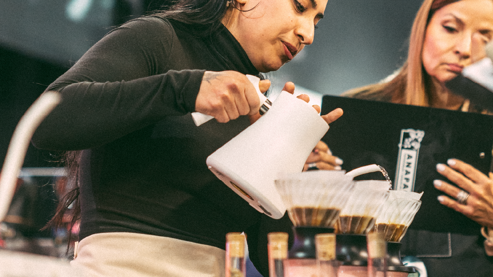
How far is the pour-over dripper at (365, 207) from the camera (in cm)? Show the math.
Edges: (376, 180), (350, 234)
Real size ≈ 9.1 cm
Apparent size = √((376 - 350)² + (234 - 180)²) = 60 px
Focal length ≈ 1310 px
Distance = focal length · real size / apparent size = 1310 · 9.1 / 60 = 198.7 cm
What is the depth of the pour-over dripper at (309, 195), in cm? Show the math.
Edges: (275, 183), (354, 183)
Real size ≈ 11.7 cm
Apparent size = 354 - 275 = 79 px
Distance = focal length · real size / apparent size = 1310 · 11.7 / 79 = 194.0 cm
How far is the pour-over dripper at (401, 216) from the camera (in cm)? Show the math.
Edges: (412, 191), (386, 240)
Real size ≈ 8.8 cm
Apparent size = √((412 - 386)² + (240 - 191)²) = 55 px
Distance = focal length · real size / apparent size = 1310 · 8.8 / 55 = 209.6 cm
